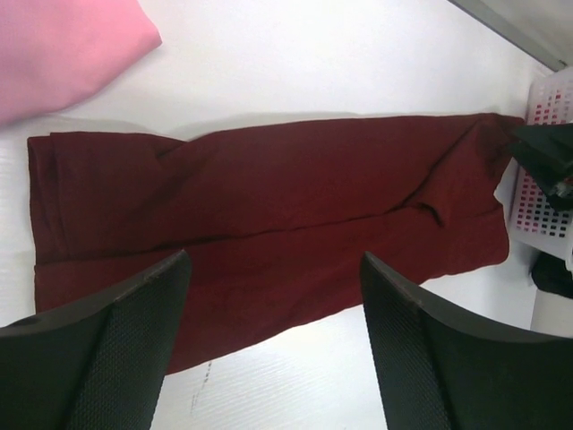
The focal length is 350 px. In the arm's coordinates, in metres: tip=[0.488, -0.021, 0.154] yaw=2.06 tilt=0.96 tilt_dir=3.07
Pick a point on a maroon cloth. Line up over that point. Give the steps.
Maroon cloth: at (275, 210)
Going straight down, the gripper lands at: (170, 223)
Gap right in the image ~ 0.092 m
Gap up in the image ~ 0.005 m
Image right, in the arm's axes = (cos(yaw), sin(yaw)) = (cos(2.06), sin(2.06)) = (-0.470, 0.883)
Image up, in the arm's axes = (-sin(yaw), cos(yaw)) = (-0.883, -0.470)
Move = gap right * image right + gap up * image up = 0.092 * (-0.470, 0.883) + 0.005 * (-0.883, -0.470) = (-0.048, 0.079) m
New position = tip + move = (0.488, -0.021) + (-0.048, 0.079) = (0.440, 0.058) m
Length of the move = sqrt((-0.048)**2 + 0.079**2) = 0.092 m
Lined up before moving (within 0.02 m)? 0.092 >= 0.02, so no
